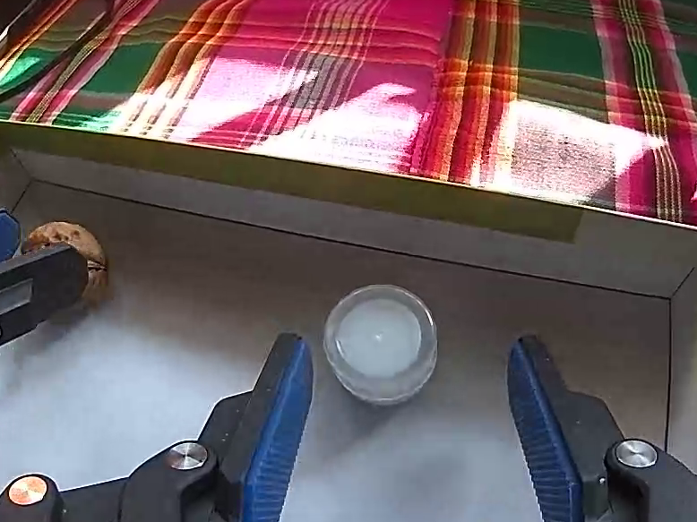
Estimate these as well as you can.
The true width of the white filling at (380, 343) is 2.1 centimetres.
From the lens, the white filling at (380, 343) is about 12.7 centimetres away.
